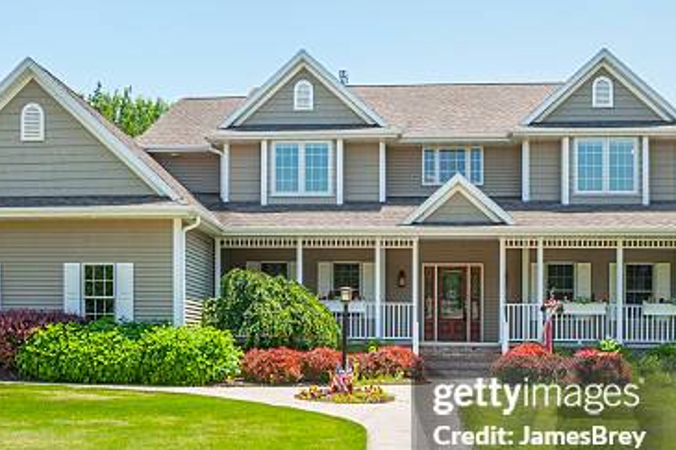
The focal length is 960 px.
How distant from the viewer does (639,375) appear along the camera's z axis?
2004 cm

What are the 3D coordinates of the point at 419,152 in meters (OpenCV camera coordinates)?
(2.24, -1.98, 26.79)

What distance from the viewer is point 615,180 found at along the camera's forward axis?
84.4ft

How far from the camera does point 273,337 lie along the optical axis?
21.5 metres

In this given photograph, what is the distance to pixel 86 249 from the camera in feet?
71.4

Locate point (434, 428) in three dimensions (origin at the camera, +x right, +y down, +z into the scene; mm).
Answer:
(1345, 2844, 13355)

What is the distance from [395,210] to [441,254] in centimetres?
183

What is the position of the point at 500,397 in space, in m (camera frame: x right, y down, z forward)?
(2.92, 3.09, 17.20)

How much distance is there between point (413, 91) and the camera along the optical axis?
29832 millimetres

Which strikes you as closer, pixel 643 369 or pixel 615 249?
pixel 643 369

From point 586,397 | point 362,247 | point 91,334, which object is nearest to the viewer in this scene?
point 586,397

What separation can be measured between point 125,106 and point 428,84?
26.7 metres

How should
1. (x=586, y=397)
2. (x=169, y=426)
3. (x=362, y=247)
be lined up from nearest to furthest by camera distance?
(x=169, y=426)
(x=586, y=397)
(x=362, y=247)

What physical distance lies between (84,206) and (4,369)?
4.02 meters

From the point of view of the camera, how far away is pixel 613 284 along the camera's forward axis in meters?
25.4

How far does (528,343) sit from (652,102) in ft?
25.2

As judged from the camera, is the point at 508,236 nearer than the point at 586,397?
No

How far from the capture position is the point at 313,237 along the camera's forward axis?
23.7 m

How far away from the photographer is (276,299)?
21.5m

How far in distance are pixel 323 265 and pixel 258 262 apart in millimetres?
1749

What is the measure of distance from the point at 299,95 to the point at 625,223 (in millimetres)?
8938

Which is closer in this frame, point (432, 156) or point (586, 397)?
point (586, 397)

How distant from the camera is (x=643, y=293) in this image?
25720mm
